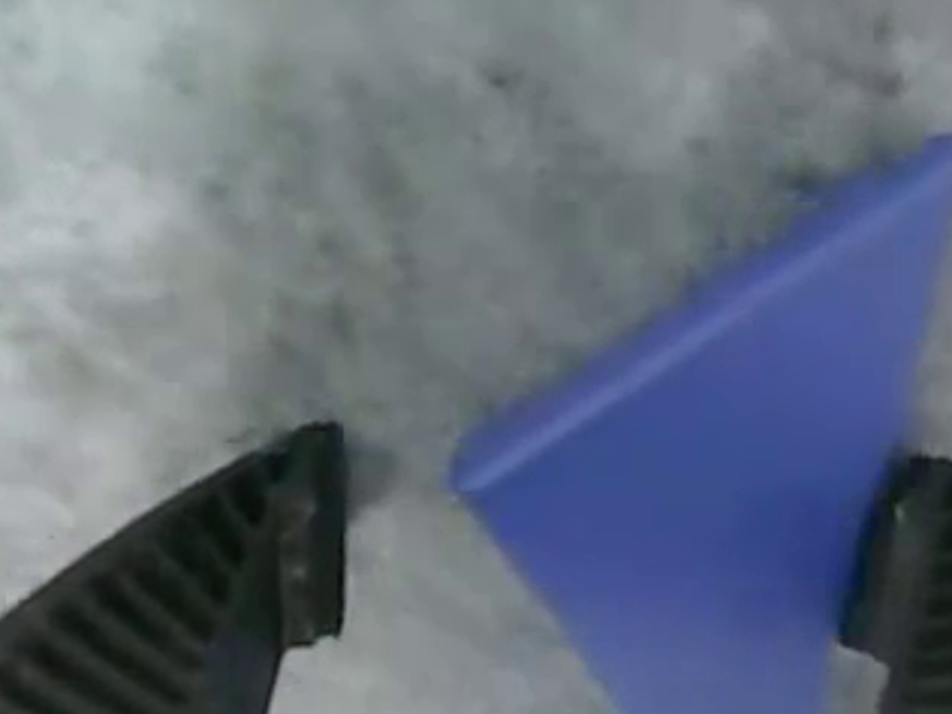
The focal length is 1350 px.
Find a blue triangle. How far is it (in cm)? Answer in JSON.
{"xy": [682, 492], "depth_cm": 11.1}
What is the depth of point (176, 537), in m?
0.105
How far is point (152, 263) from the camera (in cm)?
11.3
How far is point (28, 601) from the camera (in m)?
0.097
